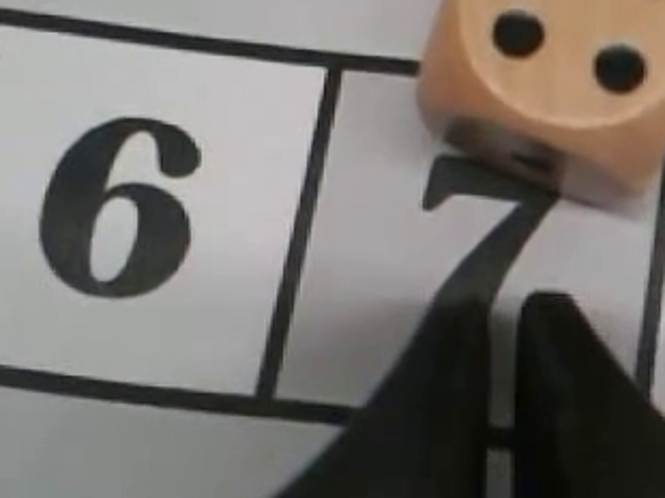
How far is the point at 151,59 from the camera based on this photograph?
0.143 metres

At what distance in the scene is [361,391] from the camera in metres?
0.134

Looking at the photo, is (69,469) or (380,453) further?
(69,469)

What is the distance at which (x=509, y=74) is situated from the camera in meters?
0.106

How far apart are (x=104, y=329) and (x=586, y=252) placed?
0.061 meters

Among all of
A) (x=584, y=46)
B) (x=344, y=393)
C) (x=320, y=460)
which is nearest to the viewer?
(x=320, y=460)

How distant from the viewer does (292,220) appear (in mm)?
138

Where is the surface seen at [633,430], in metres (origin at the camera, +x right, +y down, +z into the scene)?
(0.024, 0.015, 0.085)

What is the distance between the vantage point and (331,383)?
135mm

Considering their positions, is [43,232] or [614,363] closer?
[614,363]

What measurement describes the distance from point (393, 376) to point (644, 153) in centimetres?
3.7

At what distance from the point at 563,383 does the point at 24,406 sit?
0.074 m

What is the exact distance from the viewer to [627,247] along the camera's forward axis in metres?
0.131

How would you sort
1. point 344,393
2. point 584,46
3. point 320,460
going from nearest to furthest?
point 320,460 < point 584,46 < point 344,393

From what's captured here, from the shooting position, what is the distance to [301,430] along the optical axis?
0.134 metres

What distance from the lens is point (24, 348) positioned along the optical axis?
0.460 ft

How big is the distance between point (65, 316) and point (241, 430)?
27 millimetres

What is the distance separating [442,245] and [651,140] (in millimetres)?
35

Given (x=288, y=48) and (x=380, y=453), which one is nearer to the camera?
(x=380, y=453)

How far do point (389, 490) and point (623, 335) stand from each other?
2.42 inches

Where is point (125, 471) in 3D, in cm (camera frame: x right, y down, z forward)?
(-2.4, 2.6, 13.7)

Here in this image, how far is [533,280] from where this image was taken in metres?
0.132

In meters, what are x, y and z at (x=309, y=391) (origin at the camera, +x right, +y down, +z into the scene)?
(-0.003, 0.017, 0.135)
